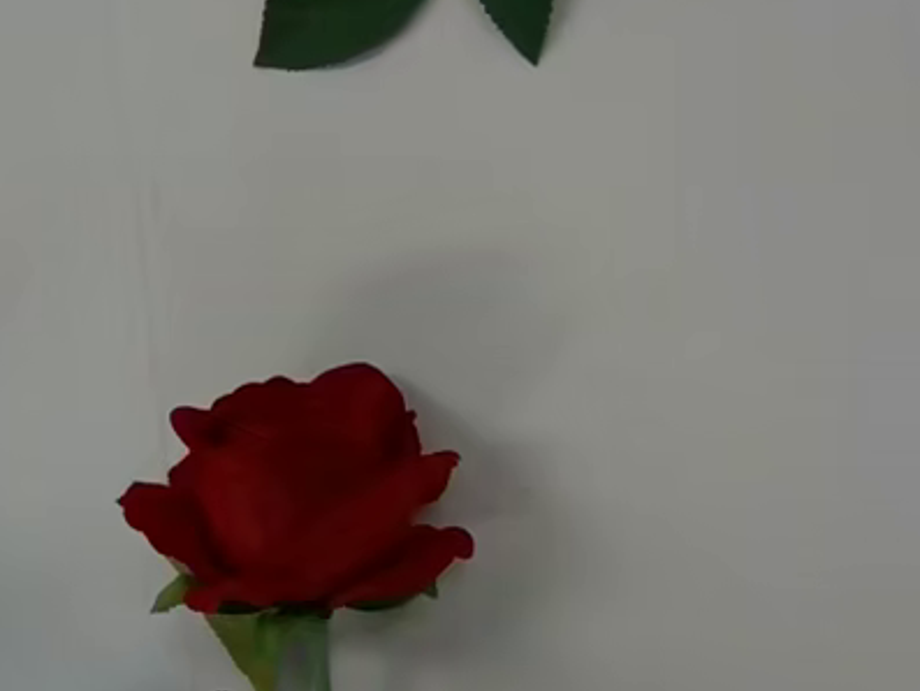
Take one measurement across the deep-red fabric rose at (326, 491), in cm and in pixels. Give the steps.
Actual size ~ 8.8 cm
Edge pixels: (130, 526), (451, 469)
Size in the image = sqrt((451 - 130)**2 + (526 - 469)**2) = 326 px
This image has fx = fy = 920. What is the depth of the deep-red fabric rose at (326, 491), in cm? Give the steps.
Distance from the camera = focal length * actual size / size in the image = 920 * 8.8 / 326 = 24.8 cm
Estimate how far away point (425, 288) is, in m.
0.284
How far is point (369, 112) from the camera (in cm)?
28.9
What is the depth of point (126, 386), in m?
0.339
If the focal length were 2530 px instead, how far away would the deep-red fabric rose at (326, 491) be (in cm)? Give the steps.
Distance from the camera = focal length * actual size / size in the image = 2530 * 8.8 / 326 = 68.3 cm
